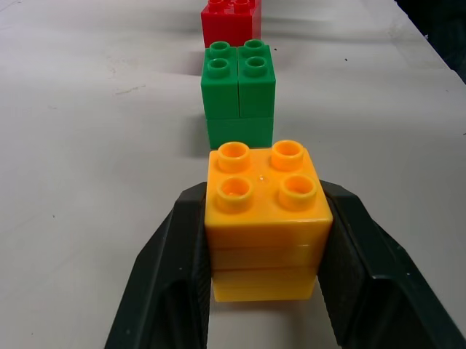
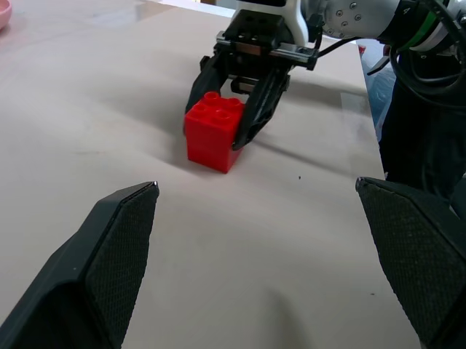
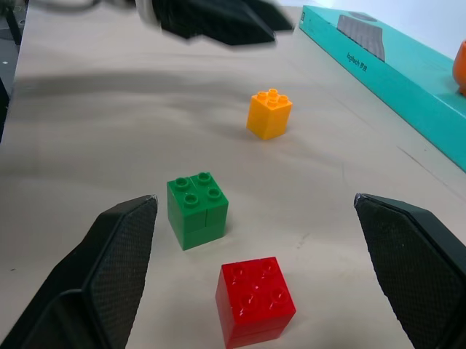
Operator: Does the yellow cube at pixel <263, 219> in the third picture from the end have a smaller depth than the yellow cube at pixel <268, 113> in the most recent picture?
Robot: yes
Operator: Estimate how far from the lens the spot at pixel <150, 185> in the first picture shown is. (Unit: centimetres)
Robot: 13.2
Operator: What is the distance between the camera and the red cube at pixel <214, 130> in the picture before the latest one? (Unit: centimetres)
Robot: 17.8
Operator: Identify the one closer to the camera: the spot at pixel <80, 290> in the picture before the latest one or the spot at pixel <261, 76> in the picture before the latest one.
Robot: spot at pixel <80, 290> in the picture before the latest one
